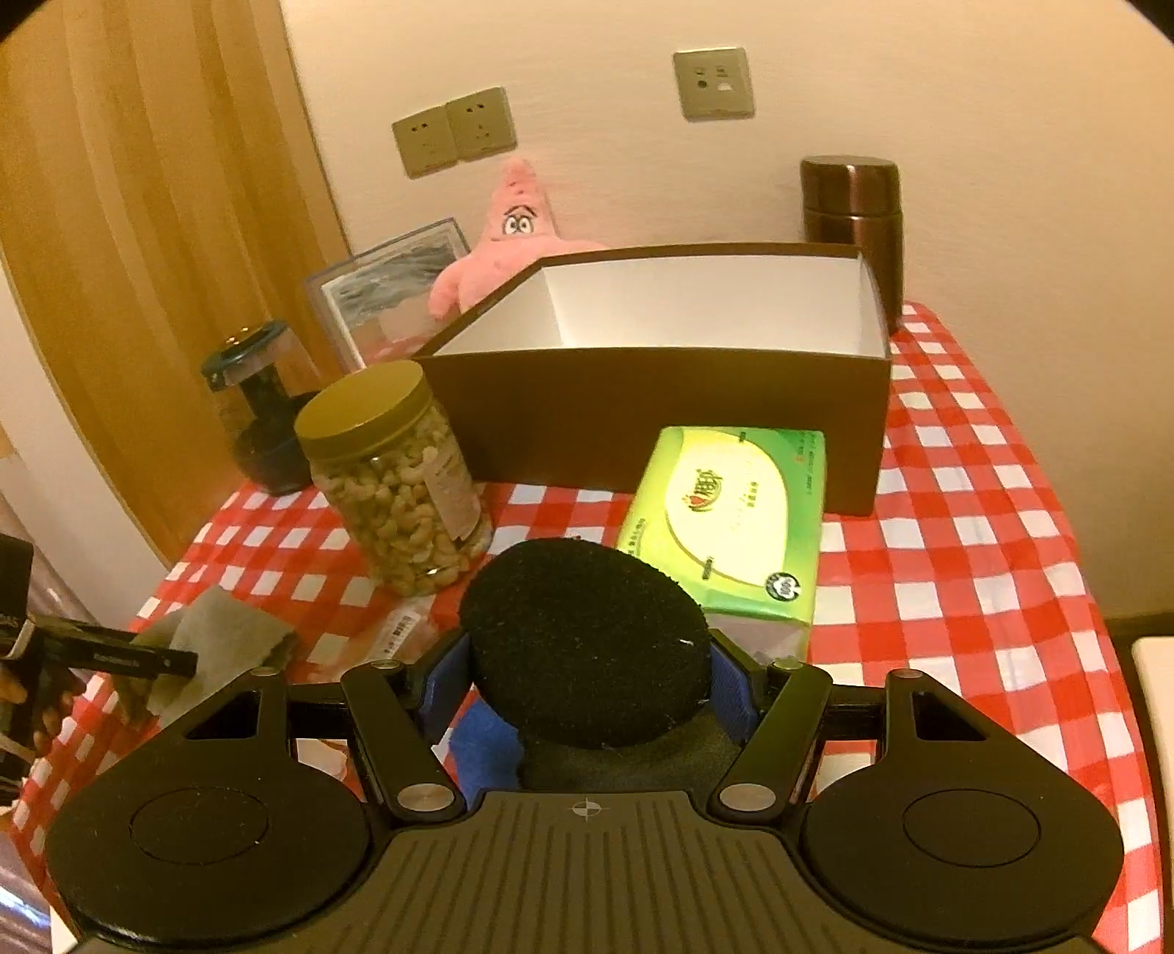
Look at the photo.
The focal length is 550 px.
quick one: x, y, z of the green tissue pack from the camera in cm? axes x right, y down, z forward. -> (6.5, 0.7, 24.7)
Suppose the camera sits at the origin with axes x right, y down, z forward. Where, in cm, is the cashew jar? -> (-11.4, -1.7, 32.5)
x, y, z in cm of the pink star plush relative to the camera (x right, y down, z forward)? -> (-8.4, -31.9, 59.0)
